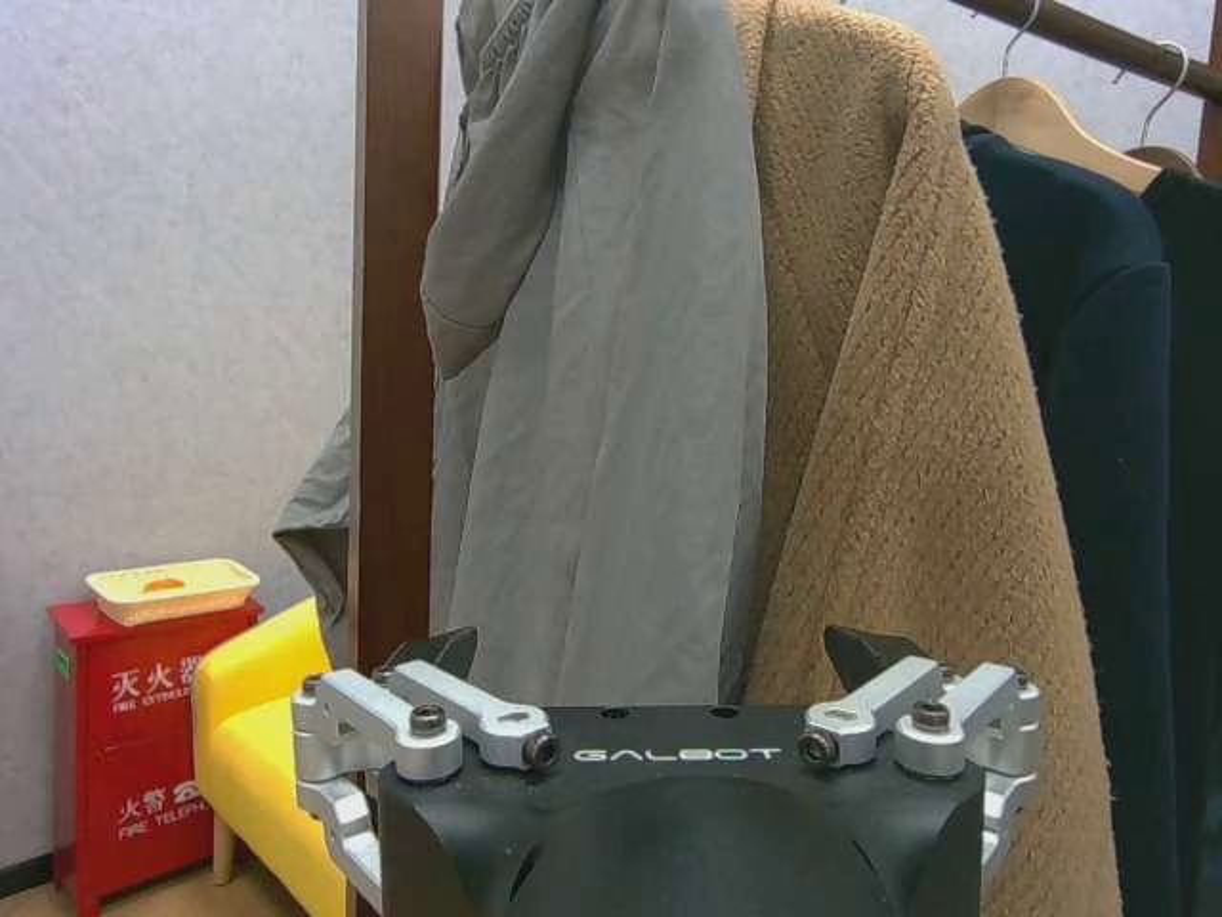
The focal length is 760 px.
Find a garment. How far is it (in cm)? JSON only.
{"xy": [913, 524], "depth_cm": 23.1}
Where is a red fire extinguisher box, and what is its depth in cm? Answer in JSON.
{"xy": [134, 820], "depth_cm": 152.7}
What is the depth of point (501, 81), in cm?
31.2
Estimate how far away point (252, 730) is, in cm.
149.8
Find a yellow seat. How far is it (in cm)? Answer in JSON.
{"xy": [249, 679], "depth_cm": 156.7}
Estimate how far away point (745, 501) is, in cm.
22.3
